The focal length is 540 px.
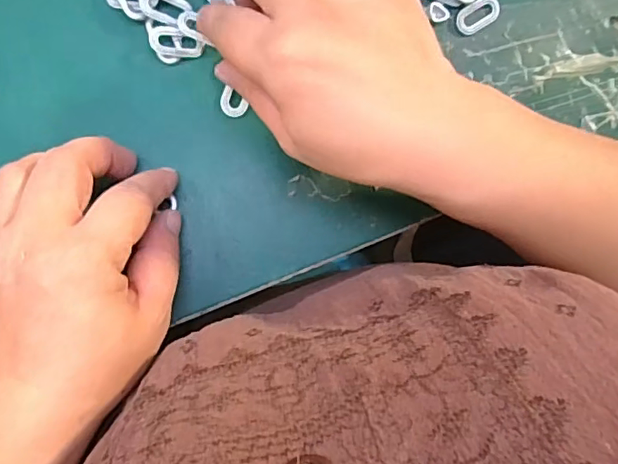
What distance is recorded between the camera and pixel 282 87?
0.670ft

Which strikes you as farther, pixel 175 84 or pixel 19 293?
pixel 175 84

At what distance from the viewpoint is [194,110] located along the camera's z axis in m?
0.276

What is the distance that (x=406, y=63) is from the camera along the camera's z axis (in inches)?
8.32

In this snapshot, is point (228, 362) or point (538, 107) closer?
point (228, 362)

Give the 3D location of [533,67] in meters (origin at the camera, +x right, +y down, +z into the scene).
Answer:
(0.124, -0.091, 0.299)

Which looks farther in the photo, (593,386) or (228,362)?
(228,362)

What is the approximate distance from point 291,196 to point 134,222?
0.086 meters

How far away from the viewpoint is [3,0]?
0.267 metres

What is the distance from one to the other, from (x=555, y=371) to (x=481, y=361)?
0.020 meters

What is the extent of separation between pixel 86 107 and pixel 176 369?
0.481 feet

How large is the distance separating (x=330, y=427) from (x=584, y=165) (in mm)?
149

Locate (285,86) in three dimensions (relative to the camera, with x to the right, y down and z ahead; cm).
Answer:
(-0.9, -5.5, 20.4)

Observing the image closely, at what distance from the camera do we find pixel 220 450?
0.159 m

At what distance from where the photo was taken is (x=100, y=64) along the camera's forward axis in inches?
10.76

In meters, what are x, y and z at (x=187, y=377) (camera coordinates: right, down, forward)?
(-0.045, 0.054, 0.198)

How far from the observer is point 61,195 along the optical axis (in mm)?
217

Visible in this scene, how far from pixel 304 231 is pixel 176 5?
0.426ft

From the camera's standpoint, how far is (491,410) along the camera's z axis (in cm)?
14.4

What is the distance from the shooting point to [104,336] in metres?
0.209

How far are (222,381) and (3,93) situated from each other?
18.5cm

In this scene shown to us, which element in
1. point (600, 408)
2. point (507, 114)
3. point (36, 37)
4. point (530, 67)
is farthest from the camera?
point (530, 67)

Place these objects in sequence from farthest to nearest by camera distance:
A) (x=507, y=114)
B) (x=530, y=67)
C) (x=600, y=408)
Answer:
(x=530, y=67) → (x=507, y=114) → (x=600, y=408)
